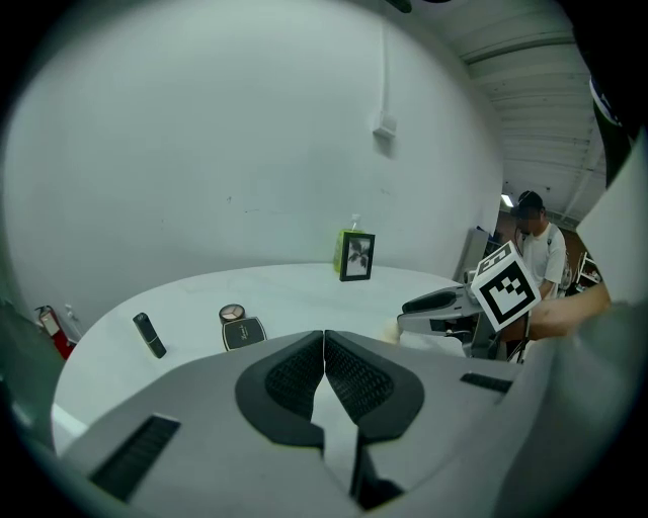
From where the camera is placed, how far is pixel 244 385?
0.044 m

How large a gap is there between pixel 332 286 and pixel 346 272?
0.234 feet

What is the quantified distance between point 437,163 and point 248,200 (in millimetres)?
958

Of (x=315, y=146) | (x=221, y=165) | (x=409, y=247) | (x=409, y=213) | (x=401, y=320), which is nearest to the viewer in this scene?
(x=401, y=320)

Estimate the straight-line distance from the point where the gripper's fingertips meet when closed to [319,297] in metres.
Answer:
0.281

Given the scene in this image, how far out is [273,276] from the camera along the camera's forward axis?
1.489ft

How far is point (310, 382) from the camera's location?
80mm

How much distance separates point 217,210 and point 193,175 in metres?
0.141

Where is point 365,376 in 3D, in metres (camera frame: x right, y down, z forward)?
(0.020, 0.059, 0.062)

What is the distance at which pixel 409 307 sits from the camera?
256mm

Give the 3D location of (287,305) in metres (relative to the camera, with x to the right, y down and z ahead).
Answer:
(-0.084, 0.112, 0.342)

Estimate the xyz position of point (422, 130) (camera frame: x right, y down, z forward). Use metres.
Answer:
(0.499, -0.641, 0.553)

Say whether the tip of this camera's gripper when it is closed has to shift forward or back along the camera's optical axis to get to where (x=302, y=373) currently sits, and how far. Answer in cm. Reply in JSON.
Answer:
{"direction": "back", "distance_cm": 3.6}

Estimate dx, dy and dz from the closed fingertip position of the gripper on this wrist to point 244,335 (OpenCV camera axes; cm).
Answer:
(-13.5, 7.4, 10.6)

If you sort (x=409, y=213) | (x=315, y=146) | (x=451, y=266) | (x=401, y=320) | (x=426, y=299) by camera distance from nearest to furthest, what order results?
1. (x=401, y=320)
2. (x=426, y=299)
3. (x=315, y=146)
4. (x=409, y=213)
5. (x=451, y=266)

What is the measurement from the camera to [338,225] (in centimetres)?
58.3

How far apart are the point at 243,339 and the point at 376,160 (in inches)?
27.85

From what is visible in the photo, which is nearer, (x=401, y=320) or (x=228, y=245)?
(x=401, y=320)

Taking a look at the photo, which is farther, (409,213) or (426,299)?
(409,213)

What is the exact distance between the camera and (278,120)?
15.35 inches

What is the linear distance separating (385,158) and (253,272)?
673 mm

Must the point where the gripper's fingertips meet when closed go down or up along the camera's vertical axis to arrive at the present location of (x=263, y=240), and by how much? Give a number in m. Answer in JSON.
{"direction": "up", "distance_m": 0.112}

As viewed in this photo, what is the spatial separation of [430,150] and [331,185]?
0.621m

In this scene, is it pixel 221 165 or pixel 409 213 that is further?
pixel 409 213

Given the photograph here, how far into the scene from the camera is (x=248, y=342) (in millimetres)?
206

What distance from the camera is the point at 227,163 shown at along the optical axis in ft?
1.277

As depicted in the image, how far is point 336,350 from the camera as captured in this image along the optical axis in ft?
0.276
